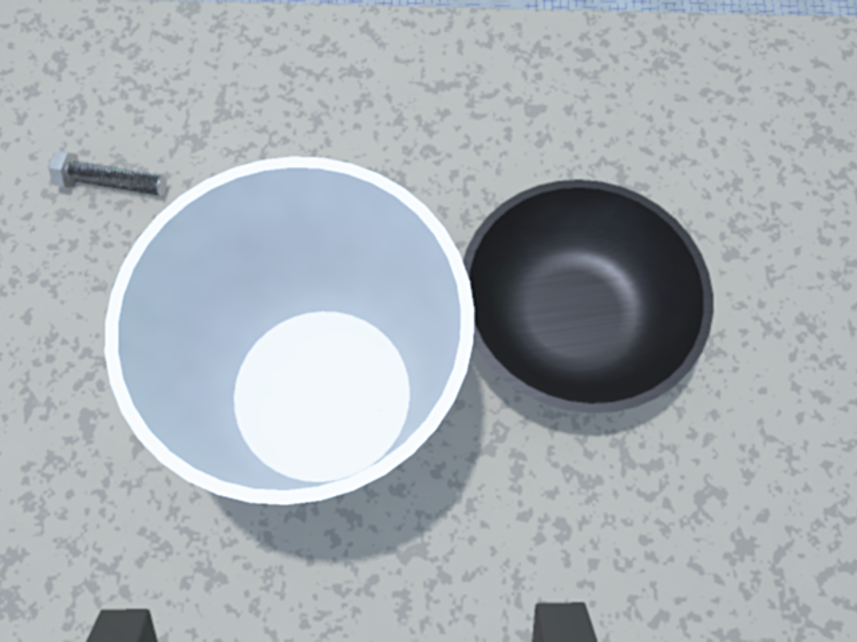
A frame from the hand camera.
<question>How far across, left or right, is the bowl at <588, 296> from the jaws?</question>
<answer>7.5 centimeters to the right</answer>
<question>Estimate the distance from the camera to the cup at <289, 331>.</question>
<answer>about 27.9 centimeters</answer>
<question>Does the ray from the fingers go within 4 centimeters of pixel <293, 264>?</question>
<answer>yes</answer>
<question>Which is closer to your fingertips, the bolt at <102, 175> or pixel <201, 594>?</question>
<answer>pixel <201, 594></answer>
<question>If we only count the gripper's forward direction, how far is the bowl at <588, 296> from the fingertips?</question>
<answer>about 15.5 centimeters</answer>
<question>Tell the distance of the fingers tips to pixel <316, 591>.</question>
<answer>about 12.2 centimeters</answer>
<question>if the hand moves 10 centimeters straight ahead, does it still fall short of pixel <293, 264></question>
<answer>yes</answer>
